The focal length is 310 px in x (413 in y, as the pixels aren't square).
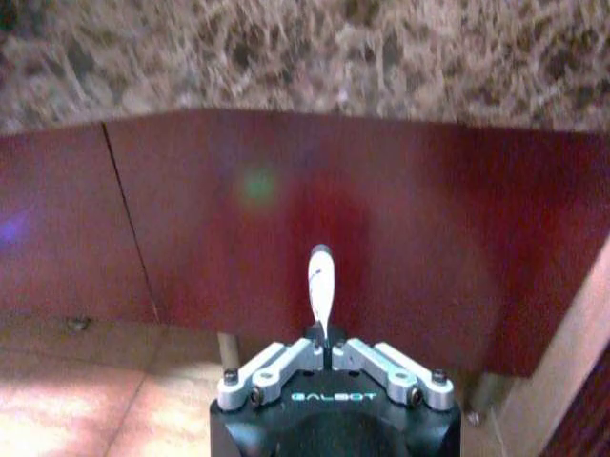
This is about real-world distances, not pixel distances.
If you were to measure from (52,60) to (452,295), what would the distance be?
603 millimetres

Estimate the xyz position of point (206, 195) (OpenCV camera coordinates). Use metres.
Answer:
(-0.166, -0.047, 0.510)

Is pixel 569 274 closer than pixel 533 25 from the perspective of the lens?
No

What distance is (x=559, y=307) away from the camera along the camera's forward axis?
0.516m

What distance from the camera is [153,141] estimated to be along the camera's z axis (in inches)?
18.92

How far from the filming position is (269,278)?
56.5 centimetres

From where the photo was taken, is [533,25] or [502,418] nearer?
[533,25]

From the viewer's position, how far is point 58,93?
1.147ft

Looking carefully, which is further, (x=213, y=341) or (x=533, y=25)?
(x=213, y=341)

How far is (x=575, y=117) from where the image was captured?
1.166 ft

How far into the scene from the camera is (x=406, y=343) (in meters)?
0.590

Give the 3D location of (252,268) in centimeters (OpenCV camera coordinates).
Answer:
(-9.9, 4.6, 56.0)

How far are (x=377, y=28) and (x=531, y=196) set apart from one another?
0.293m

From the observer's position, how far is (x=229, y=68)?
38.1cm

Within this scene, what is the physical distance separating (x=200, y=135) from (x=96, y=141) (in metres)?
0.179

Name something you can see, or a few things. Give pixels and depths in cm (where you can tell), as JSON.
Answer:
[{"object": "dark red cabinet panel", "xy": [429, 239], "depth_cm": 49.2}, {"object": "white tube", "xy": [320, 285]}]

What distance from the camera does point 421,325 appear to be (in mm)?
567

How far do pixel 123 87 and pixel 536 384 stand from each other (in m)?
0.778
